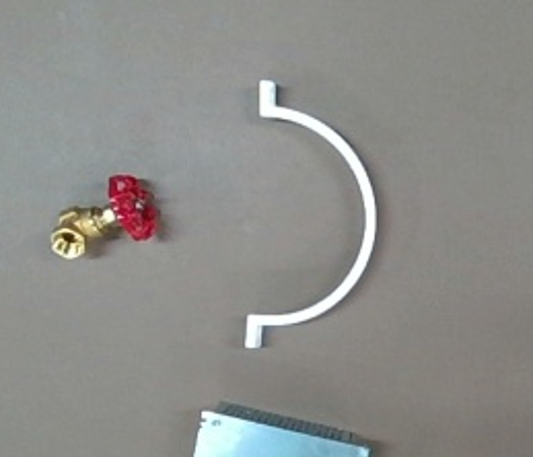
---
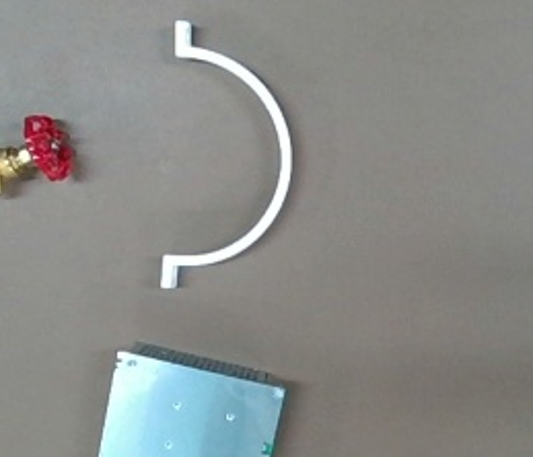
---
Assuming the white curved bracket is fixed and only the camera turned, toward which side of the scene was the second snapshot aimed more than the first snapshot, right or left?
right
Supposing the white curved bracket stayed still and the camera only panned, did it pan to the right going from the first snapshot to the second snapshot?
yes
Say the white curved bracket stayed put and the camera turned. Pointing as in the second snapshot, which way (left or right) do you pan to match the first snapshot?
left
